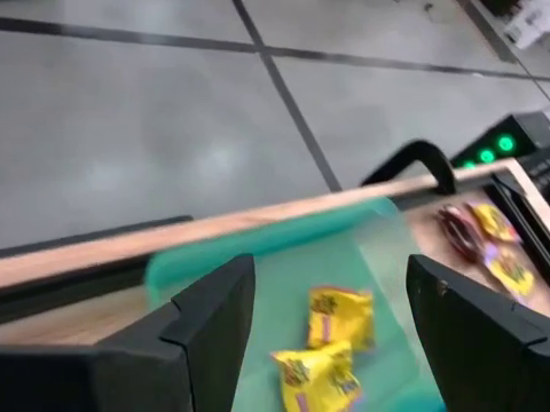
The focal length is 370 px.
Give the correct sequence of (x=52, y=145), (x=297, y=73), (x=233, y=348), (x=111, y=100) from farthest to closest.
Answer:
(x=297, y=73) → (x=111, y=100) → (x=52, y=145) → (x=233, y=348)

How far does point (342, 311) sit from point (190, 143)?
4.203ft

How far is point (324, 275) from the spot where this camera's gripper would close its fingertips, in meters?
0.277

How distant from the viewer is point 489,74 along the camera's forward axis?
3491 mm

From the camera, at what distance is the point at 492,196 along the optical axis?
0.602 meters

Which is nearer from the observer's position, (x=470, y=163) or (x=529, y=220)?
(x=529, y=220)

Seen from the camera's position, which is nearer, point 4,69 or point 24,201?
point 24,201

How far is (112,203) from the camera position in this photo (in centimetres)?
124.4

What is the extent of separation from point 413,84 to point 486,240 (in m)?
2.431

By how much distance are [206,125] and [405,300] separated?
1.346m

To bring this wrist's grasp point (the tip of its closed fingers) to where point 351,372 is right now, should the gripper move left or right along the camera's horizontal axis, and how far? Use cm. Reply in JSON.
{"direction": "right", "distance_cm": 4.9}

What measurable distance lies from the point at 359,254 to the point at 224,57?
1.693 m

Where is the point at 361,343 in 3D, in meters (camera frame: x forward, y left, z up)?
(0.339, -0.081, -0.129)

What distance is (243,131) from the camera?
166.8cm

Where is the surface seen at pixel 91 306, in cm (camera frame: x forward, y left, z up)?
(27.5, 13.2, -7.2)

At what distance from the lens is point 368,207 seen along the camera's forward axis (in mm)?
380

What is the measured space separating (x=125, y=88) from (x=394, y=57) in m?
2.046

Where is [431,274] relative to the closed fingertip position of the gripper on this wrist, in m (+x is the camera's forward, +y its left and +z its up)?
(-0.021, -0.020, 0.003)

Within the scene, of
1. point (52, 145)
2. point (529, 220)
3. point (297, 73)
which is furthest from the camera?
point (297, 73)

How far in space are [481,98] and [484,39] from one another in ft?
4.585

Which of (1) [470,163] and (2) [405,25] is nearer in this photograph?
(1) [470,163]

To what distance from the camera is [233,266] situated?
0.095m

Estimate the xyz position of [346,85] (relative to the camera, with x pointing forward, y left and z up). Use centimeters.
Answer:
(224.7, -44.1, 73.9)

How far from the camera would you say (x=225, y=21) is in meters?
2.034

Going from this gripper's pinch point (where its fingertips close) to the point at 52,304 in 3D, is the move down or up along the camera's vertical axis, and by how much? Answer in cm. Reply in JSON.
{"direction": "down", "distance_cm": 4.7}

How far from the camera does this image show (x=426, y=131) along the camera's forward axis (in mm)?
2395

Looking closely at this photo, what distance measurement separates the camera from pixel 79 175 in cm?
124.5
